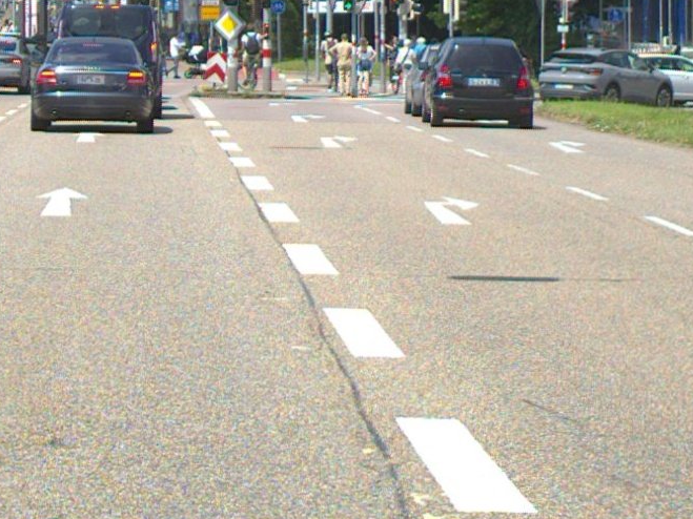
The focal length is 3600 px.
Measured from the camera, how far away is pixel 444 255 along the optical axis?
24.6 metres

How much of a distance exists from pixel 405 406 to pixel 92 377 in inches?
67.3

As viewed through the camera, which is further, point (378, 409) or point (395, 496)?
point (378, 409)

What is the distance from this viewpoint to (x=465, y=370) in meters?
16.6

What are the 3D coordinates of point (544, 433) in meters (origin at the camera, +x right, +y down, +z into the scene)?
(0.76, 0.67, 14.03)

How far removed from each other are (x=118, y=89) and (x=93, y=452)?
40124mm

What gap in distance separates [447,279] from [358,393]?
282 inches

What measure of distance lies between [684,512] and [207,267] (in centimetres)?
1147

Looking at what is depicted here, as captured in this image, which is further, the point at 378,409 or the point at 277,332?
the point at 277,332

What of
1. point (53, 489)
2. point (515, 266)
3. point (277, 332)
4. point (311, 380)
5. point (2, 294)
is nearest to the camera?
point (53, 489)

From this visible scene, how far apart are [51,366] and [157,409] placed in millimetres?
1840

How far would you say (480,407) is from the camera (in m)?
14.9

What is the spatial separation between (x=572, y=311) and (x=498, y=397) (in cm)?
483

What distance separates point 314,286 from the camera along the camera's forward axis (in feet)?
70.9

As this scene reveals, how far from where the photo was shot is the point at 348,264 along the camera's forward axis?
931 inches

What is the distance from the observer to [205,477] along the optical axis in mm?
12343

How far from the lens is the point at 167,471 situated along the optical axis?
12.5 m

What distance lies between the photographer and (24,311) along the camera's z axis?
19.2m

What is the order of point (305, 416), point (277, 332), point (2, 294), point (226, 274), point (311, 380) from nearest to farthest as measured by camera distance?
point (305, 416)
point (311, 380)
point (277, 332)
point (2, 294)
point (226, 274)

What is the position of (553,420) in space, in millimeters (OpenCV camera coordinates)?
(828, 640, 14519)

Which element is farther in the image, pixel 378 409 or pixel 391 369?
pixel 391 369

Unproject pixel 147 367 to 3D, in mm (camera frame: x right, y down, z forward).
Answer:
(-899, 485, 16348)

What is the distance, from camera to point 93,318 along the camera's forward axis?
19.0 metres
